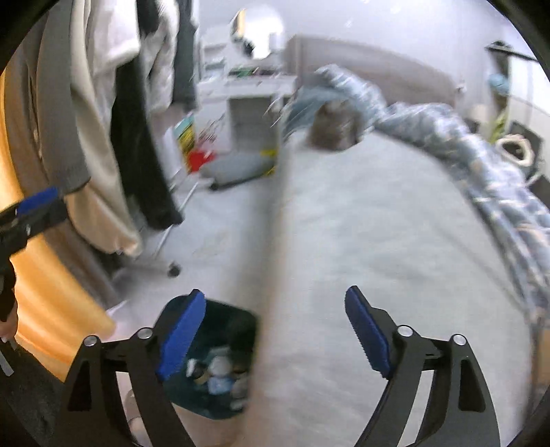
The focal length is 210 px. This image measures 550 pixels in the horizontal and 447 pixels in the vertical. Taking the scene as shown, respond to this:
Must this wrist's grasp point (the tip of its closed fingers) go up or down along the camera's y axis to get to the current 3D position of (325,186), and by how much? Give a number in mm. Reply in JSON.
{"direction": "up", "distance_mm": 130}

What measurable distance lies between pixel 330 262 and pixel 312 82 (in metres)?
1.516

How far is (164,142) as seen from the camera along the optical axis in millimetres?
1057

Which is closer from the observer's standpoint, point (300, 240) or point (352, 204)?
point (300, 240)

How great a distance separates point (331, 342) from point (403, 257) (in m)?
0.170

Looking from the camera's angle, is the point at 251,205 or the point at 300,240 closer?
the point at 300,240

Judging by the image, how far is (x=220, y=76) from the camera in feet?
4.327

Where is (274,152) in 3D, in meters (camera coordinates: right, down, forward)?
(-0.002, -0.608, 1.546)

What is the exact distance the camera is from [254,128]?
1.640 metres

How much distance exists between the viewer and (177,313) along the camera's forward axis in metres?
0.080

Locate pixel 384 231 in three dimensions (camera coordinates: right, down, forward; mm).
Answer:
(179, -1, 310)

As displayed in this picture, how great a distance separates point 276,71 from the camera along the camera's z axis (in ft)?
4.274

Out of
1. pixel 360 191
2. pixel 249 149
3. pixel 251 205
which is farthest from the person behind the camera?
pixel 249 149

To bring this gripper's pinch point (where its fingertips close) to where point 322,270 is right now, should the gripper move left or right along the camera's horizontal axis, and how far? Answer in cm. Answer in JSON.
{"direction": "right", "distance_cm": 6.1}

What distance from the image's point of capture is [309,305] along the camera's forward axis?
0.228 m

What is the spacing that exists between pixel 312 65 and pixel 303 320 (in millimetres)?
1647

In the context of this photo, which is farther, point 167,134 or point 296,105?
point 167,134

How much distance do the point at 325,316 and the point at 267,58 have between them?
181.3 cm

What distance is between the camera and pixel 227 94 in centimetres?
124.1

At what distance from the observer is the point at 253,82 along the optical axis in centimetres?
119.2

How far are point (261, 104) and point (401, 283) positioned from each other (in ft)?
5.485

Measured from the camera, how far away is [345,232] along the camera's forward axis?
0.313 m

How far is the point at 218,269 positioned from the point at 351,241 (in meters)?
0.621

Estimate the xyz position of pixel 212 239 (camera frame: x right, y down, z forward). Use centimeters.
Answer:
(-28.3, 3.4, 93.6)

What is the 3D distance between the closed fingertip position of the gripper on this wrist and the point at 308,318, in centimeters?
11.0

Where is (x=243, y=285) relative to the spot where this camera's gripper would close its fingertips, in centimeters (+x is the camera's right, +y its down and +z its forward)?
(-11.5, 16.0, 61.9)

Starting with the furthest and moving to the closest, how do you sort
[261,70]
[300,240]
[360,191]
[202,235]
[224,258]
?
1. [261,70]
2. [202,235]
3. [224,258]
4. [360,191]
5. [300,240]
